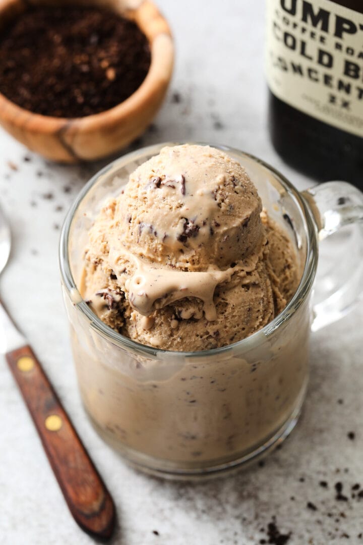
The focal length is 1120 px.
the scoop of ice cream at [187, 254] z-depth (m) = 0.369
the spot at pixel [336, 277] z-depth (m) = 0.464
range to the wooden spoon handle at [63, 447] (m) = 0.430
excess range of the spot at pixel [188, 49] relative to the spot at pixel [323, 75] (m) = 0.111
